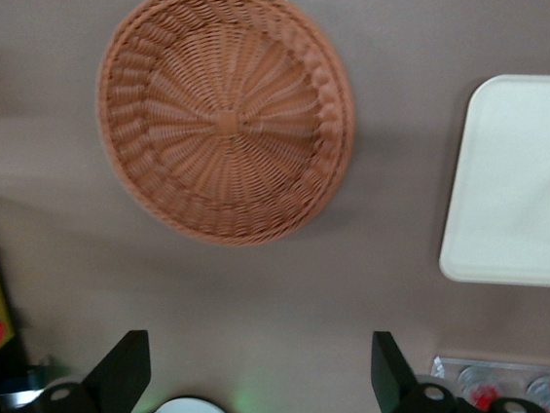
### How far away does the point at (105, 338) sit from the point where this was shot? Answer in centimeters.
64.5 centimeters

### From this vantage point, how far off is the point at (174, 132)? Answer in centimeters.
48.1 centimeters

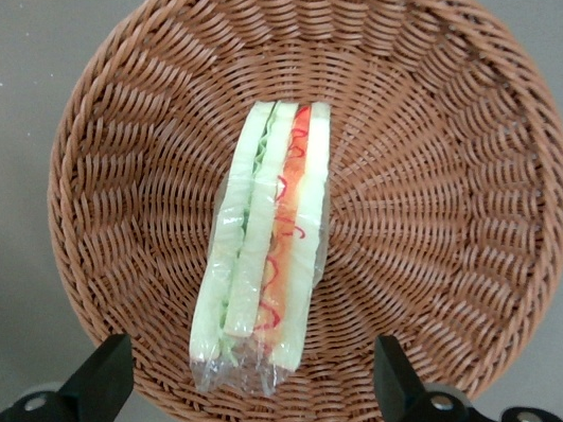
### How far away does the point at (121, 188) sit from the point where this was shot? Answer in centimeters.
26.5 centimeters

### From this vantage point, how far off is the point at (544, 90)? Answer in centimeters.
20.6 centimeters

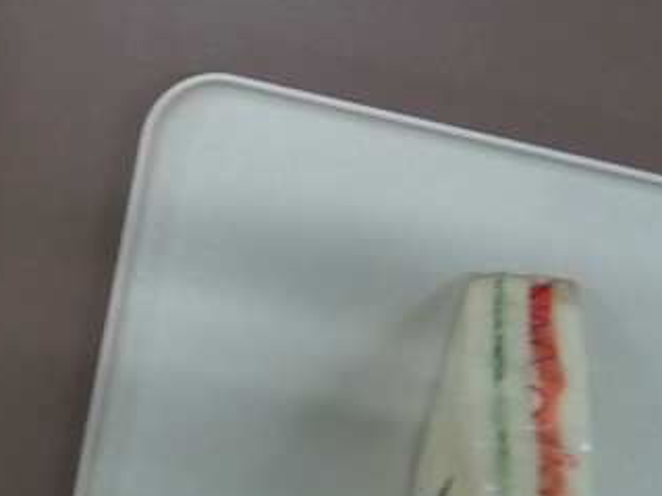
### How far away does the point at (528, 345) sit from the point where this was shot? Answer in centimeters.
35.2 centimeters

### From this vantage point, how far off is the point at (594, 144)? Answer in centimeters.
36.9 centimeters

